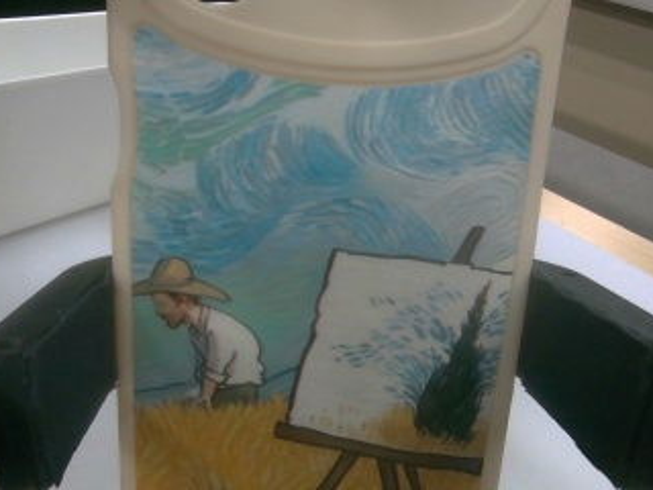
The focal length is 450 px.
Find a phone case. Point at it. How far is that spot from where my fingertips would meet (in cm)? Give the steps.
Where the fingertips would meet: pixel (309, 270), depth ~ 11.2 cm
Phone case: pixel (337, 121), depth ~ 6.8 cm
Forward = object depth - fingertip depth = 6.8 - 11.2 = -4.4 cm
Right of the fingertips ~ 0.1 cm
Down from the fingertips ~ -2.5 cm
Straight-line distance = sqrt(forward**2 + right**2 + down**2) = sqrt((-4.4)**2 + 0.1**2 + (-2.5)**2) = 5.1 cm
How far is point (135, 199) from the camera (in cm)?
7.1
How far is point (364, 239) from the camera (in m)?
0.071
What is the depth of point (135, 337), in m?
0.076
